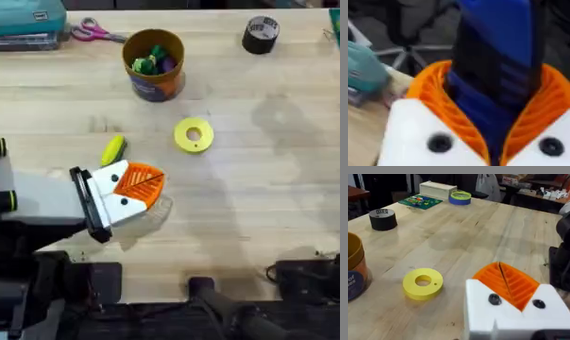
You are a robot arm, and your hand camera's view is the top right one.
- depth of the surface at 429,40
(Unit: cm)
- 281.5 centimetres.
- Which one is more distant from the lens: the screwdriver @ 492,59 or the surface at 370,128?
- It's the surface at 370,128.
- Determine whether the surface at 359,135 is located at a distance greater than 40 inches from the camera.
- no
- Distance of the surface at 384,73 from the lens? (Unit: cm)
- Estimated at 89.2 centimetres.
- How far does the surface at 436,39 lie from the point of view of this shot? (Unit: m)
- It's about 2.826 metres away.
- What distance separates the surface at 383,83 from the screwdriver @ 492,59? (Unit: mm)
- 771 millimetres or so.
